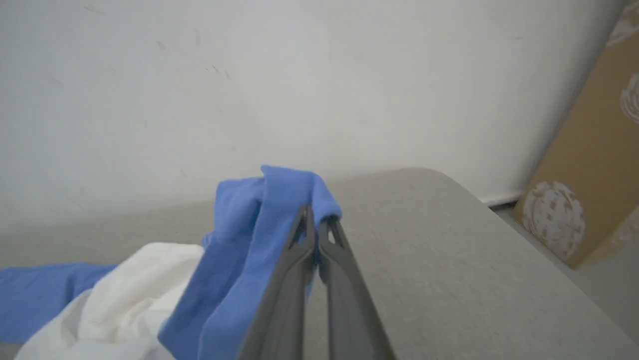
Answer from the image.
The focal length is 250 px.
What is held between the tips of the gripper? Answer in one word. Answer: Cloth
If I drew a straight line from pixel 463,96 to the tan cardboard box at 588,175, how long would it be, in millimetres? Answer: 380 millimetres.
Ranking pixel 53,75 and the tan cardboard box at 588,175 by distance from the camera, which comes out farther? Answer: The tan cardboard box at 588,175.
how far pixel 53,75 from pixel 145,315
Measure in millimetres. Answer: 470 millimetres.
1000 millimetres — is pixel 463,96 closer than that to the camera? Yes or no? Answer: Yes.
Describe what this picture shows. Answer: A dark gripper holds up part of a blue cloth, with white fabric beside it, over a grey surface in front of a pale wall.
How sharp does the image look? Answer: The image looks soft and slightly blurry.
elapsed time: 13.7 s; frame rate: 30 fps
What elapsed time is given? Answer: The elapsed time is 13.7 s.
